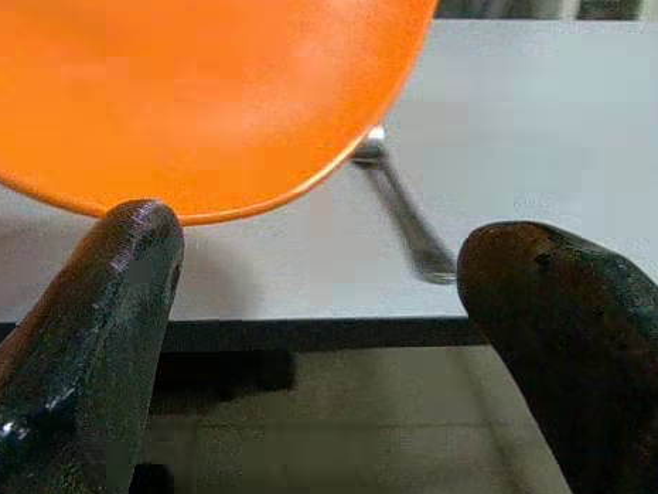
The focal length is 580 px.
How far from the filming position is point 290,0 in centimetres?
20.3

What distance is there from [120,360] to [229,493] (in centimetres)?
92.9

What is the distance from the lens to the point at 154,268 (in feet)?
0.276

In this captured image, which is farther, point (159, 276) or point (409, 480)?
point (409, 480)

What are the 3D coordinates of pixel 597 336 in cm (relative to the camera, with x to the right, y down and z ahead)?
(3.2, 1.0, 7.1)

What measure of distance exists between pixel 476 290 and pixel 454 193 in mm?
240

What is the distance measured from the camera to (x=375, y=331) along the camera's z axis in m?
0.234

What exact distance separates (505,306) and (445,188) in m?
0.253

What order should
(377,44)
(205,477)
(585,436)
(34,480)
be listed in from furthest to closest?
1. (205,477)
2. (377,44)
3. (585,436)
4. (34,480)

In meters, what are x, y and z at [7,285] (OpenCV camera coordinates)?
(-0.139, 0.017, 0.241)

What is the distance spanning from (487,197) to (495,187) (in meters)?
0.016

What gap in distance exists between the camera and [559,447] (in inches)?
3.25

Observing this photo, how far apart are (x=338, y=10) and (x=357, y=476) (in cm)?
86.9

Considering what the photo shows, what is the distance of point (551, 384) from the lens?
0.083m

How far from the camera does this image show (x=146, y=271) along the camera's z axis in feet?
0.262

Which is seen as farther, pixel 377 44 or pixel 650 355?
pixel 377 44

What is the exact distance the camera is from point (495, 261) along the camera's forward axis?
0.094 metres

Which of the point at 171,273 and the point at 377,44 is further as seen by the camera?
the point at 377,44

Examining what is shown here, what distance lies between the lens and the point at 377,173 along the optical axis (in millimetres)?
355

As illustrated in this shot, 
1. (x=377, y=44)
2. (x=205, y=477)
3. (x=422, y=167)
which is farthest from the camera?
(x=205, y=477)

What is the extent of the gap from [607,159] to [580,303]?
359 millimetres

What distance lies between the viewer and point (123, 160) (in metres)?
0.148

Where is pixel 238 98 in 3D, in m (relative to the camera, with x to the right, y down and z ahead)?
(-0.029, -0.047, 0.178)
